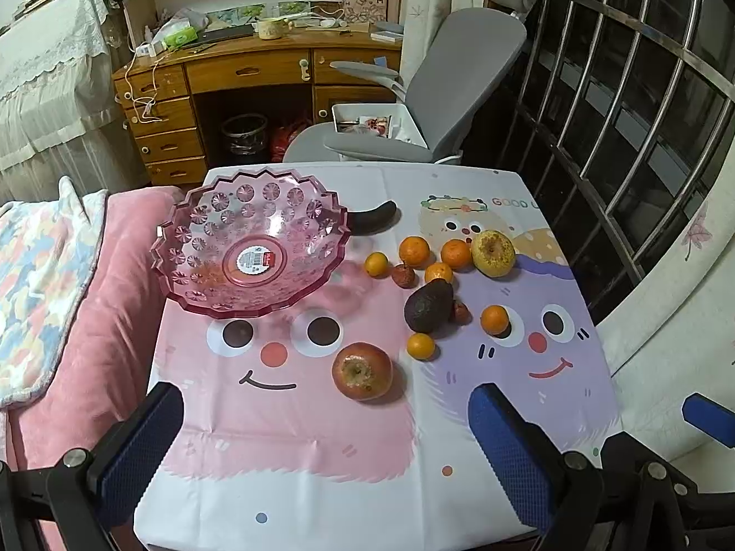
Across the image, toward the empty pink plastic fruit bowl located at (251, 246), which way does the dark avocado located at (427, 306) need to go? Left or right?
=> left
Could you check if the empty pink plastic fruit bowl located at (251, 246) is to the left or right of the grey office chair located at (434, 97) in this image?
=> left
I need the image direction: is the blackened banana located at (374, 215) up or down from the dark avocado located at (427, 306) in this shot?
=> up
